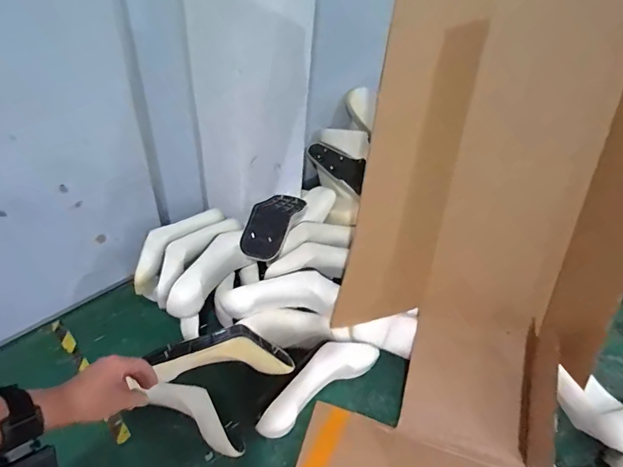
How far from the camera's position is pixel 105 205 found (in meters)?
1.50

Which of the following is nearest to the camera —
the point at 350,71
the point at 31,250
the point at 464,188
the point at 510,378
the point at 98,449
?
the point at 98,449

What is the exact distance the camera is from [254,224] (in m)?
1.55

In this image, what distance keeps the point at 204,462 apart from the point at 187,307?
506 millimetres

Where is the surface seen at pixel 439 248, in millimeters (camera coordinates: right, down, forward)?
(629, 71, 1962)

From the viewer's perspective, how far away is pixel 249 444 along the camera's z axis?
1.25 metres

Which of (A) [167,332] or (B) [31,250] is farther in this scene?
(A) [167,332]

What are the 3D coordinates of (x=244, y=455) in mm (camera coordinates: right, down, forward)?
(-213, 702, 1237)

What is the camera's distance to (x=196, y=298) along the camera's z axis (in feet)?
4.71

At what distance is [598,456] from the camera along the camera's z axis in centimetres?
134.7

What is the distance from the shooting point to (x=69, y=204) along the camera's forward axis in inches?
56.06

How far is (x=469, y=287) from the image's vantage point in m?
1.88

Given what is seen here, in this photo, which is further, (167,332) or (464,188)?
(464,188)

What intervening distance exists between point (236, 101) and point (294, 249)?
64.3 cm

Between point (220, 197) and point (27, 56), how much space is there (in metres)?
0.93

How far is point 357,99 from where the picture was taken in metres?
2.36

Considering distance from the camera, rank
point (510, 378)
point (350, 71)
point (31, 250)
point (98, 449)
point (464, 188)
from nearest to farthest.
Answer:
point (98, 449)
point (31, 250)
point (510, 378)
point (464, 188)
point (350, 71)

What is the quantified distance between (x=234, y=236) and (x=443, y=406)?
1177 mm

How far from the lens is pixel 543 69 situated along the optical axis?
66.00 inches

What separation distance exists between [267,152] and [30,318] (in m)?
1.17

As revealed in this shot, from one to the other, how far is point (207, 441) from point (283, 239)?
731 mm

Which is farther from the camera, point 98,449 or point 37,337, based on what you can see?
point 37,337

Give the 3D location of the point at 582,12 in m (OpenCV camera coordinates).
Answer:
(1.015, -0.832, 1.518)
